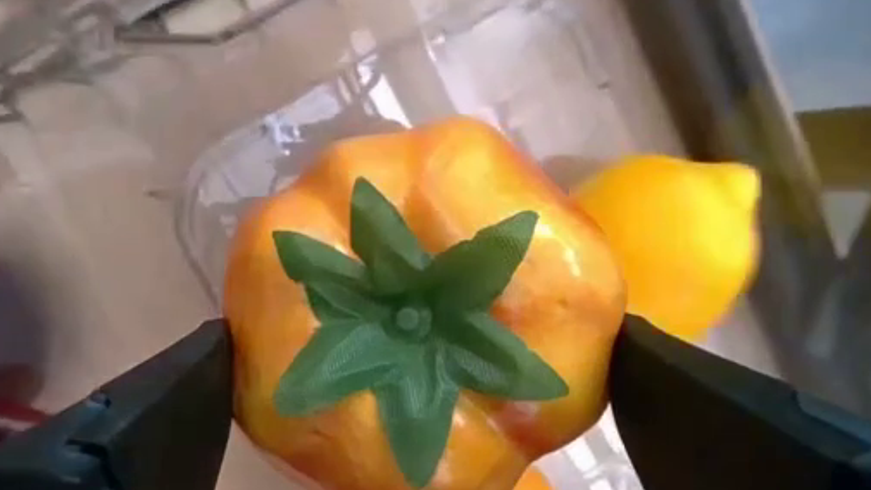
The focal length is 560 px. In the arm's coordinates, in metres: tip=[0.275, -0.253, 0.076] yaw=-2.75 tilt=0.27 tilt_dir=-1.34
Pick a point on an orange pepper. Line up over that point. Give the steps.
Orange pepper: at (423, 345)
Where the gripper would land: (419, 354)
Offset right in the picture: about -0.001 m
Offset up in the picture: about 0.005 m
Picture right, in the arm's axes = (cos(yaw), sin(yaw)) = (cos(-2.75), sin(-2.75)) = (-0.924, -0.382)
Picture up, in the arm's axes = (-sin(yaw), cos(yaw)) = (0.382, -0.924)
Move = offset right * picture right + offset up * picture up = -0.001 * (-0.924, -0.382) + 0.005 * (0.382, -0.924) = (0.003, -0.004) m
Target = tip + move = (0.275, -0.253) + (0.003, -0.004) = (0.278, -0.257) m
Length of the move = sqrt(0.003^2 + (-0.004)^2) = 0.005 m
Lined up before moving (within 0.02 m)? 0.005 < 0.02, so yes
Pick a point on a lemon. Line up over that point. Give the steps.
Lemon: at (673, 242)
Where the gripper would land: (419, 354)
Offset right in the picture: about 0.072 m
Offset up in the picture: about 0.020 m
Picture right, in the arm's axes = (cos(yaw), sin(yaw)) = (cos(-2.75), sin(-2.75)) = (-0.924, -0.382)
Picture up, in the arm's axes = (-sin(yaw), cos(yaw)) = (0.382, -0.924)
Move = offset right * picture right + offset up * picture up = 0.072 * (-0.924, -0.382) + 0.020 * (0.382, -0.924) = (-0.059, -0.046) m
Target = tip + move = (0.275, -0.253) + (-0.059, -0.046) = (0.216, -0.299) m
Length of the move = sqrt((-0.059)^2 + (-0.046)^2) = 0.075 m
Lined up before moving (within 0.02 m)? 0.075 >= 0.02, so no
